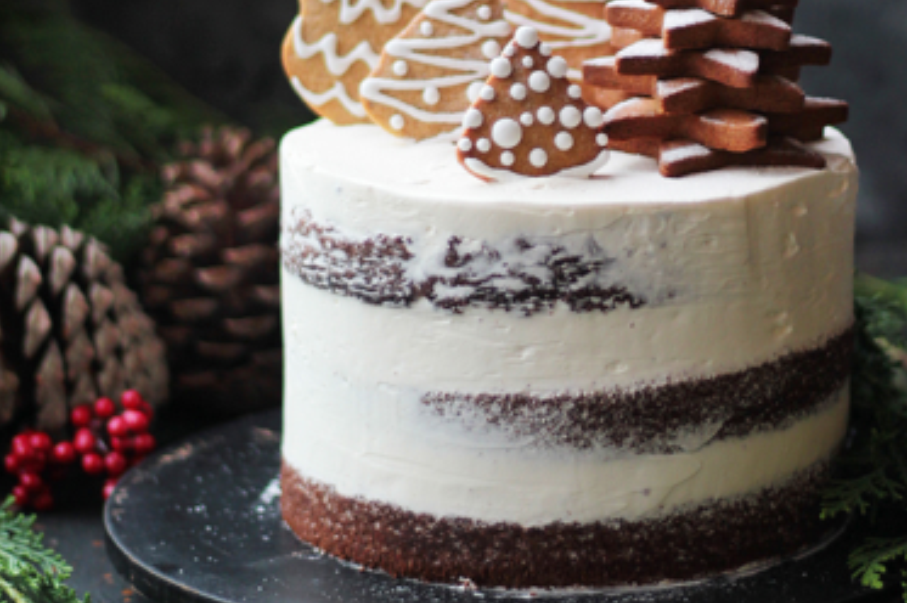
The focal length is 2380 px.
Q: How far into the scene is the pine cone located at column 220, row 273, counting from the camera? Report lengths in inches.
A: Roughly 37 inches from the viewpoint.
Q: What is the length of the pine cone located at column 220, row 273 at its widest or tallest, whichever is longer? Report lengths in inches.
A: I'd put the pine cone located at column 220, row 273 at 4 inches.
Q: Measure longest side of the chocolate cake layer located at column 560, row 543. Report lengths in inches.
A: 6 inches end to end.
